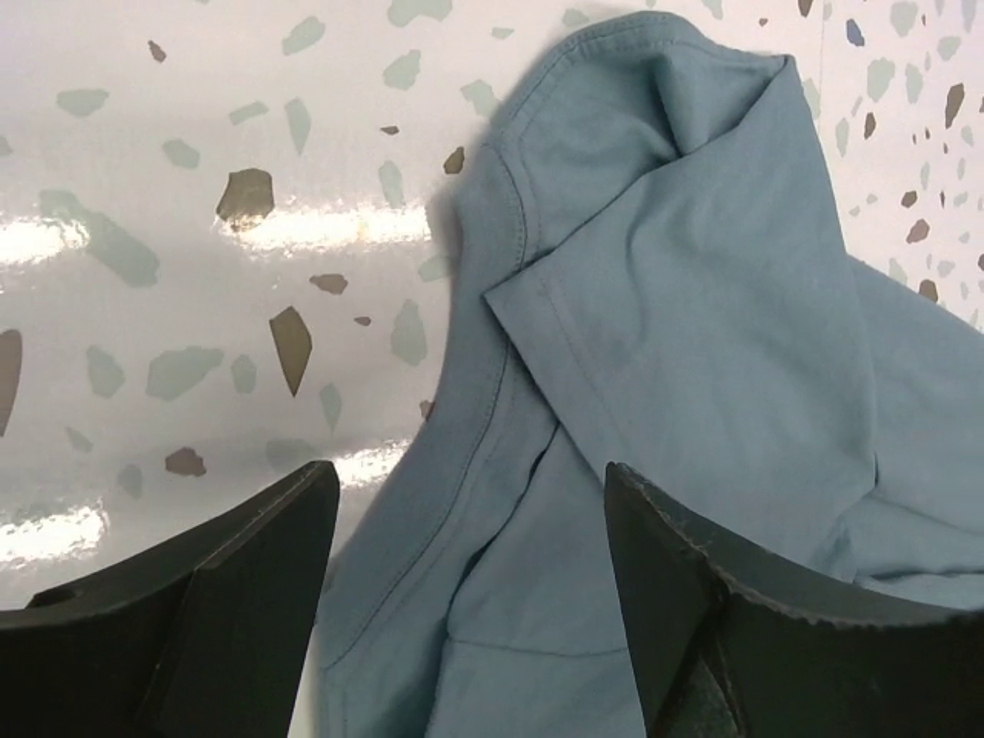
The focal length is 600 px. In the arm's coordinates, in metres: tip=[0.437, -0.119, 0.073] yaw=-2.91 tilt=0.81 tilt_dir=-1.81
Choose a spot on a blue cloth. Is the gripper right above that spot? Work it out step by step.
Blue cloth: pixel (664, 311)
Going straight down, the gripper lands at: (396, 422)
Gap right in the image ≈ 0.114 m
Gap up in the image ≈ 0.037 m
Image right, in the arm's axes = (cos(yaw), sin(yaw)) = (cos(-2.91), sin(-2.91)) = (-0.973, -0.230)
Image up, in the arm's axes = (-sin(yaw), cos(yaw)) = (0.230, -0.973)
Move = gap right × image right + gap up × image up = 0.114 × (-0.973, -0.230) + 0.037 × (0.230, -0.973) = (-0.102, -0.062) m
New position = tip + move = (0.437, -0.119) + (-0.102, -0.062) = (0.335, -0.181) m
Length of the move = √((-0.102)² + (-0.062)²) = 0.119 m
Lined up (within 0.02 m)? 0.119 ≥ 0.02, so no
